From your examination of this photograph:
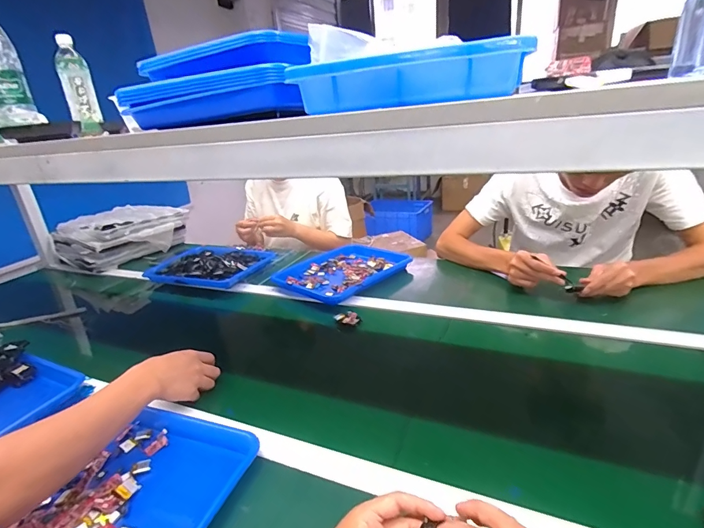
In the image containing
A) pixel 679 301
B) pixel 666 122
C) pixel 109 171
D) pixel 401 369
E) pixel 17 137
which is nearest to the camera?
pixel 666 122

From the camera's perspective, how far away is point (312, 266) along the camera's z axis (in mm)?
1054

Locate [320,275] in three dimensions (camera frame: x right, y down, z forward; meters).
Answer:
(-0.084, 0.031, 1.019)

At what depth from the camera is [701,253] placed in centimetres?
85.9

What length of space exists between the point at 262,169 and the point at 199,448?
381mm

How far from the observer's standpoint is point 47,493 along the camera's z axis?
401mm

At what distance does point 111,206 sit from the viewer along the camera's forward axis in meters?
1.39

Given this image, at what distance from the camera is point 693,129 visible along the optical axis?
25.9cm

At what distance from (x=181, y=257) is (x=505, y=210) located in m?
0.93

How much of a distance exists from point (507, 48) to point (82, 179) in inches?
20.84

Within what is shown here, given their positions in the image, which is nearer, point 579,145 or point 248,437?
point 579,145

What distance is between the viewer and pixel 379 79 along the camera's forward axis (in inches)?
14.13

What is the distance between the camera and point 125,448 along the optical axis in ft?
1.74

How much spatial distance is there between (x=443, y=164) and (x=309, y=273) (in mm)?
737

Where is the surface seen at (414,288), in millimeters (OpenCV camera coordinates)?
(151, 59, 953)

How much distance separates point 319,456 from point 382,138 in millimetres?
401

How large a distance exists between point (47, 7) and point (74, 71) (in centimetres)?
12.1

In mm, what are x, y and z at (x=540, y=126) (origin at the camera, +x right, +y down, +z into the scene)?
(139, -101, 296)

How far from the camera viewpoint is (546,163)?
0.30 m

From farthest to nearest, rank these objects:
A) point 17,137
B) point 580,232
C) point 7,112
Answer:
point 580,232 > point 7,112 > point 17,137

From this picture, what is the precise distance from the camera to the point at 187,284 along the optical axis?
1014 millimetres

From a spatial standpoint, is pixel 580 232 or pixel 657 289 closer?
pixel 657 289
